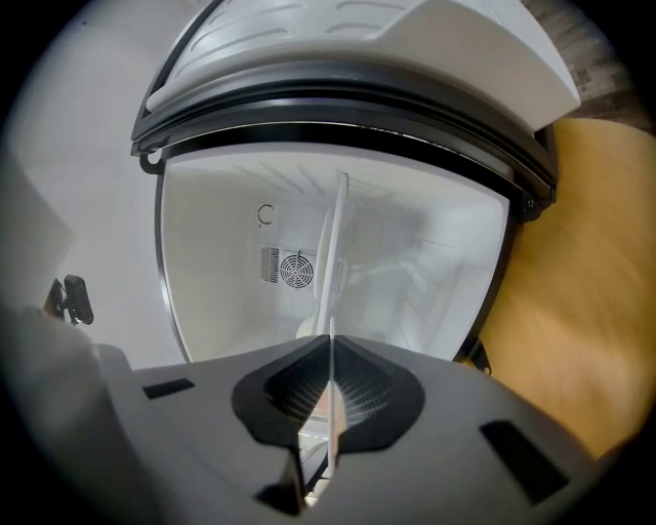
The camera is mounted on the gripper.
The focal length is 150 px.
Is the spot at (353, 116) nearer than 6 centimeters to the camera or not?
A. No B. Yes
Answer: A
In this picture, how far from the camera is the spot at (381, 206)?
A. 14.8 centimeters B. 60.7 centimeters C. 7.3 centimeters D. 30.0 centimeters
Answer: D
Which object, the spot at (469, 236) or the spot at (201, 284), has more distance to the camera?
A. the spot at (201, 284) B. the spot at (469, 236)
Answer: A
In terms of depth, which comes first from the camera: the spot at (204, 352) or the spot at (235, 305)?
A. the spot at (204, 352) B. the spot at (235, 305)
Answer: A
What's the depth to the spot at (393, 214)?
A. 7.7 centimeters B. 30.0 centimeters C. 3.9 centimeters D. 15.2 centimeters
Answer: B
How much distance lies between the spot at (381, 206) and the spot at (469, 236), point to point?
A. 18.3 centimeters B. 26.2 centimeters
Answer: A
